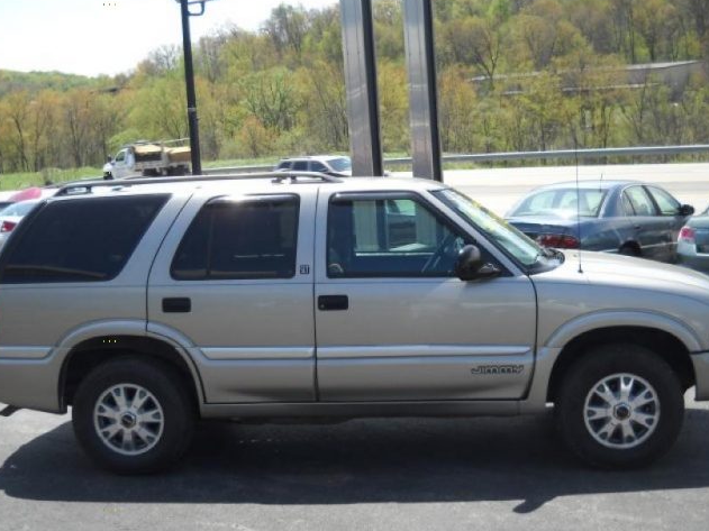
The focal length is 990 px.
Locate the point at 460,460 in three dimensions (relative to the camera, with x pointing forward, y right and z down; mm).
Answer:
(6428, 682, 1264)

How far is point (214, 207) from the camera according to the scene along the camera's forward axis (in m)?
6.40

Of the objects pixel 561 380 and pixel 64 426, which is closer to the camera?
pixel 561 380

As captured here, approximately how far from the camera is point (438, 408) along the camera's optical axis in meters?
6.11

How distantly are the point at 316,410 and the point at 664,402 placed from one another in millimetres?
2102

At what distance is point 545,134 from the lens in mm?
33866

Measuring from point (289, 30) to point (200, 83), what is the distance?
513 cm

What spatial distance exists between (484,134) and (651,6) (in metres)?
7.35

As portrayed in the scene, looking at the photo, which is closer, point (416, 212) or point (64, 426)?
point (416, 212)

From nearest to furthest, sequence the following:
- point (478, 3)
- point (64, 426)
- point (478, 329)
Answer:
point (478, 329), point (64, 426), point (478, 3)

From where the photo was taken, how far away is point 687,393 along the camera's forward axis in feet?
26.6

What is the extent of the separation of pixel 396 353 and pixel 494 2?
2947cm

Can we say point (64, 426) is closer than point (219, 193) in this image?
No

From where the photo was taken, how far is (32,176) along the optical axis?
51293 mm

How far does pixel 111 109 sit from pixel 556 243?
45727 millimetres

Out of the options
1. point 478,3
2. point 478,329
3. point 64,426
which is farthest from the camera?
point 478,3

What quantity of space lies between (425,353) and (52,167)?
50.1 meters

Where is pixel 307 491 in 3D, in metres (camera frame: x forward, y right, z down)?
(5.95, -0.28, 1.36)

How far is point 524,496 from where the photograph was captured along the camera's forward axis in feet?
18.6

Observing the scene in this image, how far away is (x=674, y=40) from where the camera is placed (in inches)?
1381

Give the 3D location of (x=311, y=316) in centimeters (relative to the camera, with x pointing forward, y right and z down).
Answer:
(610, -26, 31)

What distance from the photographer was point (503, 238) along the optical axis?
645cm

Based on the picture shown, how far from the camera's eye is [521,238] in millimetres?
6744
